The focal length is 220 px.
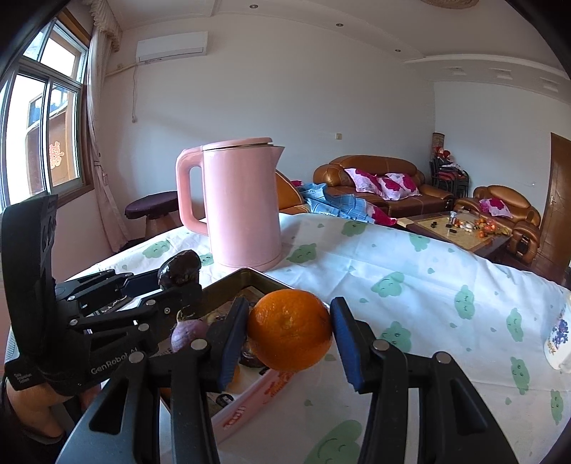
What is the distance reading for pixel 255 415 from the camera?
0.526ft

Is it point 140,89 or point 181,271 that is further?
point 140,89

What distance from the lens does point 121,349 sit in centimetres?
8.0

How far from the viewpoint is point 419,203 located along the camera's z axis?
2.353 m

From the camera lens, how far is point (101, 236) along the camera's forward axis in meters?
1.587

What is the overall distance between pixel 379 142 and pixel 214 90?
8.106 feet

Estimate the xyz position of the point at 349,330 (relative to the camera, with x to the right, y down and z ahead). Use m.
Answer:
(0.026, 0.036, 0.086)

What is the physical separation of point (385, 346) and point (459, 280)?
0.341 meters

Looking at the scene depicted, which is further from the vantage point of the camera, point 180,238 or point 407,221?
point 407,221

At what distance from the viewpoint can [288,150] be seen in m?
2.480

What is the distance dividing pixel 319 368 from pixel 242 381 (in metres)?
0.084

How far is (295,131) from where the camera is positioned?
2412 millimetres

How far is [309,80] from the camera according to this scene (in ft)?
7.151

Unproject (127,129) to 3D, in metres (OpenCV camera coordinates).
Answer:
(-1.703, -1.231, 1.598)

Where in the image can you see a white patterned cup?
(559, 339)

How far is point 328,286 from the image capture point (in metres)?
0.344

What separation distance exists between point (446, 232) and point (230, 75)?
2.620 meters

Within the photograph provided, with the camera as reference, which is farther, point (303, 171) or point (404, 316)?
point (303, 171)
